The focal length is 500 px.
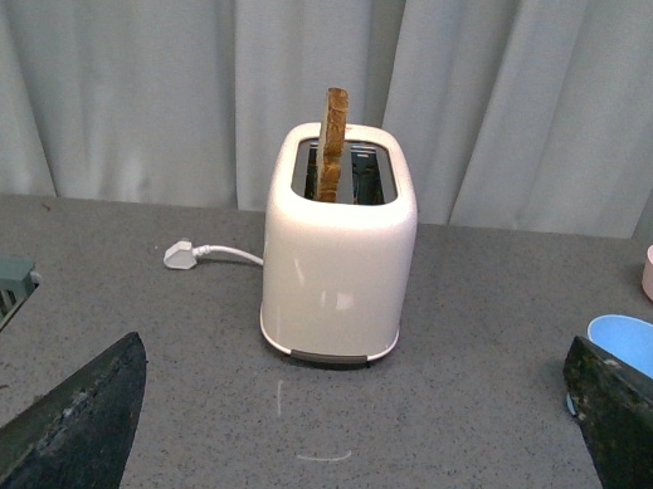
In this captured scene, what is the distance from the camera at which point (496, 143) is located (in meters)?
0.65

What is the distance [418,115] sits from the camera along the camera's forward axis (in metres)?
0.64

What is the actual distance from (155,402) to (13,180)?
0.48 m

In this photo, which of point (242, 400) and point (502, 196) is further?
point (502, 196)

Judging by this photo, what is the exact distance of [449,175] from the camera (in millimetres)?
698

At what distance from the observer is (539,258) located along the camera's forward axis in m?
0.68

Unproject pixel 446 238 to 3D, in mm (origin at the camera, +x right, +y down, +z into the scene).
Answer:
(166, -8, 708)

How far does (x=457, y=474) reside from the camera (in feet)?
1.29

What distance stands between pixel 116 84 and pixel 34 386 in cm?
40.0

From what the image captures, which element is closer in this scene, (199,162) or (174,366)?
(174,366)

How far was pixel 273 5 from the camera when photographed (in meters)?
0.58

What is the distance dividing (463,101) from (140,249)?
447 mm

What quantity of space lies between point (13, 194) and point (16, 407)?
43.7 centimetres

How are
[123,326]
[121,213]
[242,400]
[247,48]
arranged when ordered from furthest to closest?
[121,213], [247,48], [123,326], [242,400]

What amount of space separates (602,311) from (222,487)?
46.8 cm

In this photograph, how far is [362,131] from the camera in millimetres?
547

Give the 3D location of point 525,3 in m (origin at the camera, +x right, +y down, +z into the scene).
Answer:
(0.215, -0.262, 0.558)

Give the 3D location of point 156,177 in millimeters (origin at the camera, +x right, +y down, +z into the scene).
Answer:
(-244, -96, 715)

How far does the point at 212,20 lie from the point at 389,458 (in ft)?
1.71

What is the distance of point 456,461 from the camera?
40.2cm

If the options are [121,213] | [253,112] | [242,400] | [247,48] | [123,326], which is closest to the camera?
[242,400]

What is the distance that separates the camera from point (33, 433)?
0.07 metres

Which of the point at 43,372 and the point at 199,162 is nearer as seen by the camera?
the point at 43,372
